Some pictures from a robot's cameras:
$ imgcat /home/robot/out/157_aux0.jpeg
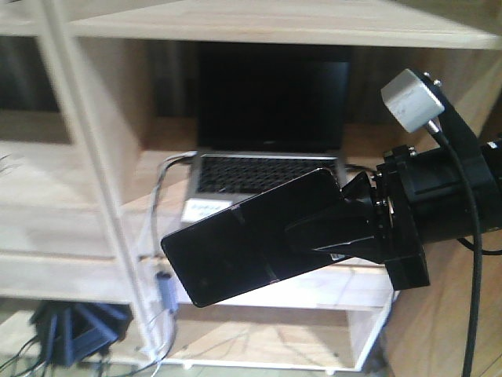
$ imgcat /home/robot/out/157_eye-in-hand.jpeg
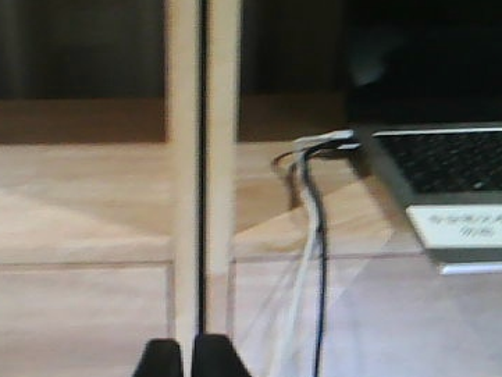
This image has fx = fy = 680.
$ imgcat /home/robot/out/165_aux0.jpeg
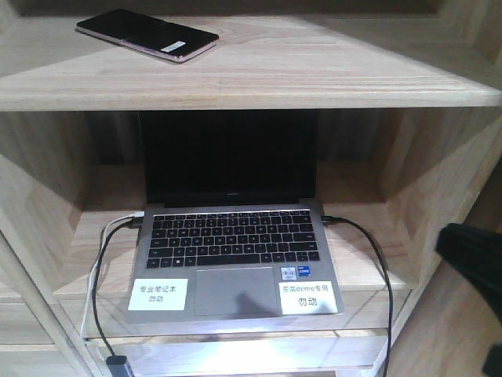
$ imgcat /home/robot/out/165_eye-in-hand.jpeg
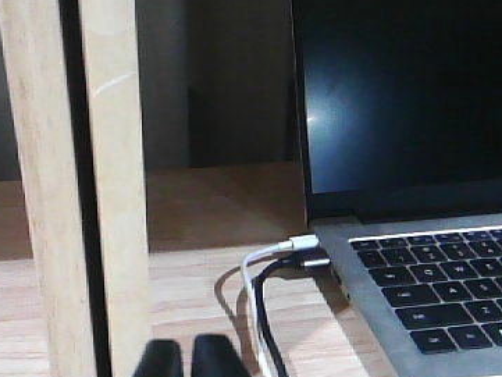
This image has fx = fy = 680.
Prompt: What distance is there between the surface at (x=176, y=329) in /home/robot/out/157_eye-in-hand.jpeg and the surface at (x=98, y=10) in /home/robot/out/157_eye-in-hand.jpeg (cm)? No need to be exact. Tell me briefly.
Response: Roughly 42 cm in a straight line.

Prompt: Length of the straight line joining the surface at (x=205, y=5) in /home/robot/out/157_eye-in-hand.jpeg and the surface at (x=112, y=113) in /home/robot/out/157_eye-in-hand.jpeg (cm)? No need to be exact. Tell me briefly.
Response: Roughly 30 cm in a straight line.

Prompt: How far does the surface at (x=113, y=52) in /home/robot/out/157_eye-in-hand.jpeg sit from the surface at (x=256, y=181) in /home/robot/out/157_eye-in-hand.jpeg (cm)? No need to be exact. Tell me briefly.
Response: roughly 32 cm

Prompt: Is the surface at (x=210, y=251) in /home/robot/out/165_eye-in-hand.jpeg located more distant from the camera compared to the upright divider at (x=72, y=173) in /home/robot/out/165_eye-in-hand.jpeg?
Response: Yes.

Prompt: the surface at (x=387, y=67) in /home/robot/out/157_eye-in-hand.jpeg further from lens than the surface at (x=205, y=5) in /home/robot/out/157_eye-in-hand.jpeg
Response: Yes.

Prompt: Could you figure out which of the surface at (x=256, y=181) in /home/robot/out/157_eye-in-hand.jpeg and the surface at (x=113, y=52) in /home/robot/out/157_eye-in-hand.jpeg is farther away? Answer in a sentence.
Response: The surface at (x=113, y=52) in /home/robot/out/157_eye-in-hand.jpeg is farther.

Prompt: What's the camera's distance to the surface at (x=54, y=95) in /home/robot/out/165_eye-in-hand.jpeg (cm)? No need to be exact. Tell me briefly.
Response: Depth: 22 cm.

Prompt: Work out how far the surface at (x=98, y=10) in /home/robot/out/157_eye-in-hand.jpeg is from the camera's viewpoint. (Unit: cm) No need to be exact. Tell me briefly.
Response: 76 cm or so.

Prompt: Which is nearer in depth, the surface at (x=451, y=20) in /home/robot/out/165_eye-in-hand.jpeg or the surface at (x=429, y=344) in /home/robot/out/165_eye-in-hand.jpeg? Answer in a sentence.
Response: The surface at (x=429, y=344) in /home/robot/out/165_eye-in-hand.jpeg is the nearer one.

